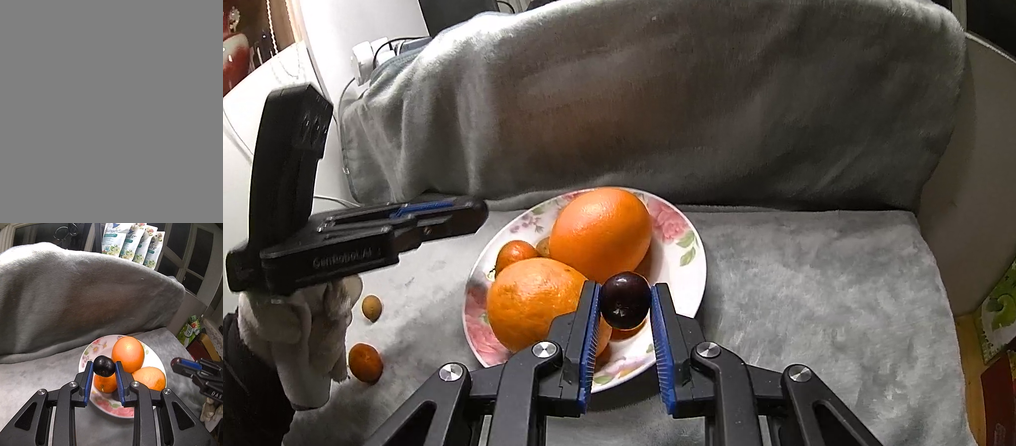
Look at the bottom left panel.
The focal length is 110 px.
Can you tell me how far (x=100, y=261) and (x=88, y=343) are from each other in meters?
0.182

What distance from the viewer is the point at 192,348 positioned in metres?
0.599

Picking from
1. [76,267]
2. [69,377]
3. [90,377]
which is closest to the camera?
[90,377]

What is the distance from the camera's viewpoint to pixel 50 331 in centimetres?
17.0

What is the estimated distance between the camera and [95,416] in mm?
133

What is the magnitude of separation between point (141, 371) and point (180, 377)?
0.605ft

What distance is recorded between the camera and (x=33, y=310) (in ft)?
0.422

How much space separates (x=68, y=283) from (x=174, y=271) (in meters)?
1.886

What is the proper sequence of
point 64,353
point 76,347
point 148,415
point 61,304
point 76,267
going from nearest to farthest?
point 148,415, point 76,267, point 61,304, point 64,353, point 76,347

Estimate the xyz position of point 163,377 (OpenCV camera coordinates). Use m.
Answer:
(0.081, 0.065, 0.137)

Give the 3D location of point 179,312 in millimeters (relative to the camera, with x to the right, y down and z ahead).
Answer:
(346, -110, 445)

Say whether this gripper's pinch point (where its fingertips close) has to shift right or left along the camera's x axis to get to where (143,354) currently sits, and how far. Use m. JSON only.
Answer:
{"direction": "right", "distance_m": 0.070}

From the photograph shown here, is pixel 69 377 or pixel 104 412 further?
pixel 69 377

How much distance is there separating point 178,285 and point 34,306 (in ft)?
1.329

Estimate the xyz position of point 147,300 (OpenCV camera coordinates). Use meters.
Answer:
(0.092, -0.088, 0.248)

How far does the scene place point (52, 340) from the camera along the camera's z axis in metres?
0.190

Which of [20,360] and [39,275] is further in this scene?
[20,360]

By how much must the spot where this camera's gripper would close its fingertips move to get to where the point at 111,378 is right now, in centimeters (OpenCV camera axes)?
(0.9, 3.0, 2.1)

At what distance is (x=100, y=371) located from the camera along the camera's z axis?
110 mm

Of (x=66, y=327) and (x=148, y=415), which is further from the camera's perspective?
(x=66, y=327)

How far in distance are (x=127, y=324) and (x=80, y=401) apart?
23.6cm

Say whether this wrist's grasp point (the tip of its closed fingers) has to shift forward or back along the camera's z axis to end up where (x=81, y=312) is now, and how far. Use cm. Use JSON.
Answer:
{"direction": "forward", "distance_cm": 4.8}

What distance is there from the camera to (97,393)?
0.484 feet

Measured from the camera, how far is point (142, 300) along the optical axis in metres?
0.241

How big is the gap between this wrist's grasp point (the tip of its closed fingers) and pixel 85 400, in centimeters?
6.5

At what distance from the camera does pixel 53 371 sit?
170 mm

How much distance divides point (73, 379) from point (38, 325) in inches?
4.55
